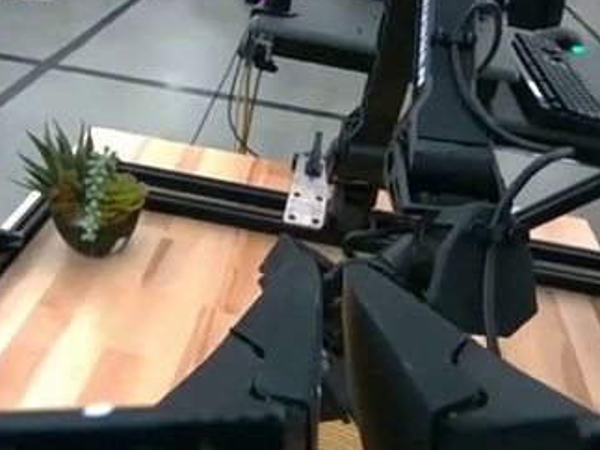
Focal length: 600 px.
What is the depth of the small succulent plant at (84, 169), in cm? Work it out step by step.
True size ~ 8.7 cm
Edges: (51, 203), (107, 147)
Size in the image = sqrt((107 - 51)**2 + (203 - 147)**2) = 79 px
Distance from the camera = focal length * true size / size in the image = 600 * 8.7 / 79 = 66.1 cm
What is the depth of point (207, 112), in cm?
289.3
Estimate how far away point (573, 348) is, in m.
0.66
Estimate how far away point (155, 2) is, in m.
4.17
